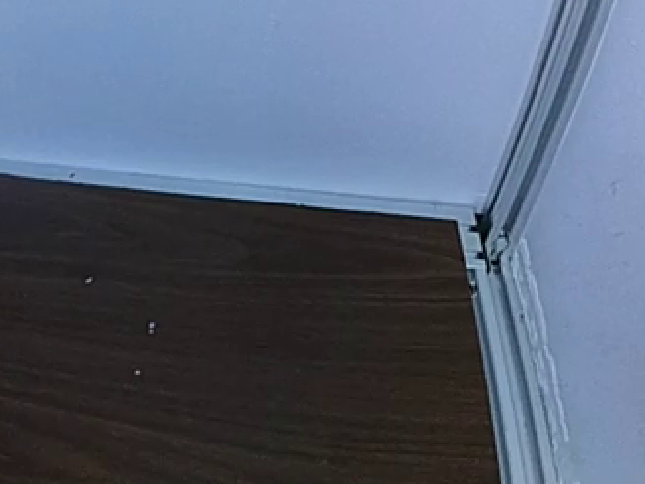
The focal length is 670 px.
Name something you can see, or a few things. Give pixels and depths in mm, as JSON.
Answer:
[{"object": "metal rail", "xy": [503, 370], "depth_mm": 435}]

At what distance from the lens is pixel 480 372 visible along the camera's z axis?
1.407 feet

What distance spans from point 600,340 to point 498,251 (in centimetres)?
14.9

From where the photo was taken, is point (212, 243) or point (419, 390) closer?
point (419, 390)

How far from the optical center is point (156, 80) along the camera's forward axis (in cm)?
47.3

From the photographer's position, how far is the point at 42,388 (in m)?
0.371

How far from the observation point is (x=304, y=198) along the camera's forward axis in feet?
1.733

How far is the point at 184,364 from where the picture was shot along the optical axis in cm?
40.2

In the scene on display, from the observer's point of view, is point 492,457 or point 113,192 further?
point 113,192

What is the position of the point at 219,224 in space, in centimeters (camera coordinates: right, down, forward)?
(-7.6, -1.3, 49.3)

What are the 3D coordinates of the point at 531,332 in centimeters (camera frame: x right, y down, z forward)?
(15.4, 6.7, 47.4)

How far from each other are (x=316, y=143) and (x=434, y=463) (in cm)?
25.9

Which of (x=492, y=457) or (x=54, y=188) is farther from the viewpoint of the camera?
(x=54, y=188)

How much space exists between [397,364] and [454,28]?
0.232 m

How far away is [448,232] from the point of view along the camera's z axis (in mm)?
522

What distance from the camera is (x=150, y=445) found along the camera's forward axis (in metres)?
0.359

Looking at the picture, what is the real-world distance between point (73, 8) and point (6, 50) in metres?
0.069

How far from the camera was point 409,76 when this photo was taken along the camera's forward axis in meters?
0.475
